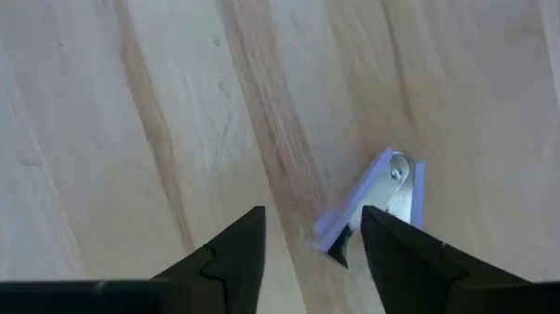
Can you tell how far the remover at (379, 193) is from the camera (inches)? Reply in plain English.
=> The depth of the remover at (379, 193) is 4.8 inches.
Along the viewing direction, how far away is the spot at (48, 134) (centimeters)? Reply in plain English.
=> The spot at (48, 134) is at a depth of 13.2 centimeters.
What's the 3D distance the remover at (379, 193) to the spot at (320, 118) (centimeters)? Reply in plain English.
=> The remover at (379, 193) and the spot at (320, 118) sit about 4.1 centimeters from each other.
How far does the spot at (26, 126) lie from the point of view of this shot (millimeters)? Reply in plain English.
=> Measured from the camera, the spot at (26, 126) is 132 millimeters away.
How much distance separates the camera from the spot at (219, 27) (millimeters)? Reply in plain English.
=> The camera is separated from the spot at (219, 27) by 130 millimeters.
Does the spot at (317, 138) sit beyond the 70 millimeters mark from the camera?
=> yes
